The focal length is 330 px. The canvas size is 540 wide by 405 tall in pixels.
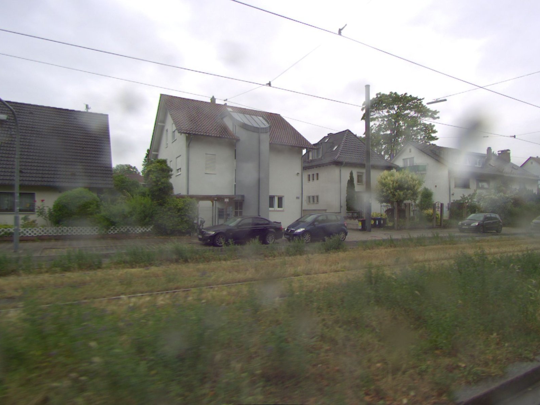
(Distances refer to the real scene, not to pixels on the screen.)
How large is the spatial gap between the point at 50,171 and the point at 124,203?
243 inches

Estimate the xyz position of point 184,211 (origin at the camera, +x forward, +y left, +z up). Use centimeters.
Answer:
(1944, 497, -48)

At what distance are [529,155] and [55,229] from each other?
229 ft

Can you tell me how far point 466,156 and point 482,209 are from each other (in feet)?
29.5

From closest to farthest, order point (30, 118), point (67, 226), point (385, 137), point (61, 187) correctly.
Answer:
1. point (67, 226)
2. point (61, 187)
3. point (30, 118)
4. point (385, 137)

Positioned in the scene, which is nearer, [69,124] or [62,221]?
[62,221]

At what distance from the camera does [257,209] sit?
25.7 metres

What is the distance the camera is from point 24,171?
19994mm

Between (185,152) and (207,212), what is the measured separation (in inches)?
181

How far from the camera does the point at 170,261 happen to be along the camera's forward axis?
9.75m

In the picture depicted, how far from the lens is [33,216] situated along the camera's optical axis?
66.2 feet

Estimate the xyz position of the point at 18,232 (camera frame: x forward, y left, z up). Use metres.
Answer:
(15.84, 11.88, -1.37)

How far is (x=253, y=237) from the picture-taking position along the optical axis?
11787 mm

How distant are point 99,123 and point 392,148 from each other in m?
45.9

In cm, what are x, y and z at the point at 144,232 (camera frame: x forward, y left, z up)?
(1865, 698, -162)

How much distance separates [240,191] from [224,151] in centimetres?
329

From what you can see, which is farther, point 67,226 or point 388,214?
point 388,214

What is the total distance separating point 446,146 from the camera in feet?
154

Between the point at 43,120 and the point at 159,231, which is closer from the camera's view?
the point at 159,231

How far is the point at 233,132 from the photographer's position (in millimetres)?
25897

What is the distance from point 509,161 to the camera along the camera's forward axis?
171 ft

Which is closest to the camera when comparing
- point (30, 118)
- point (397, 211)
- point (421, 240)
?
point (421, 240)

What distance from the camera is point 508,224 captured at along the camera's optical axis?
1378 inches
